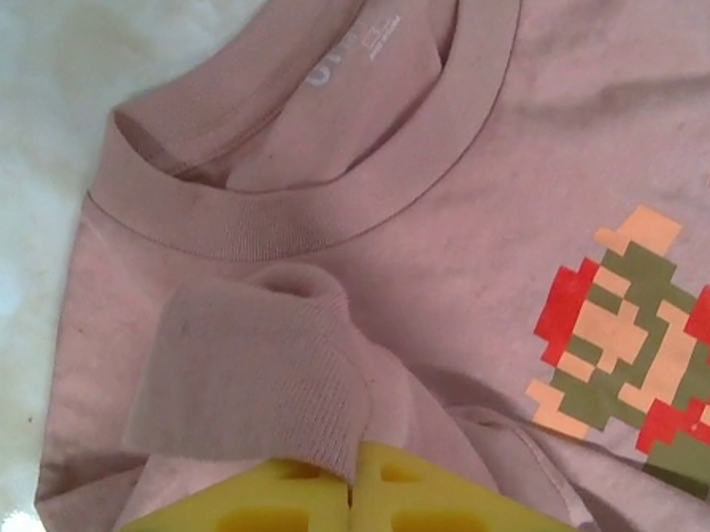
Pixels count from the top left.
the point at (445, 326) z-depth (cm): 22.4
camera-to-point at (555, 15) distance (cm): 23.0
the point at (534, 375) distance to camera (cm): 22.9
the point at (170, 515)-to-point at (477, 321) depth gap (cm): 15.6
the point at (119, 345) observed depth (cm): 20.3
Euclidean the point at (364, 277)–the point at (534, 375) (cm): 7.2
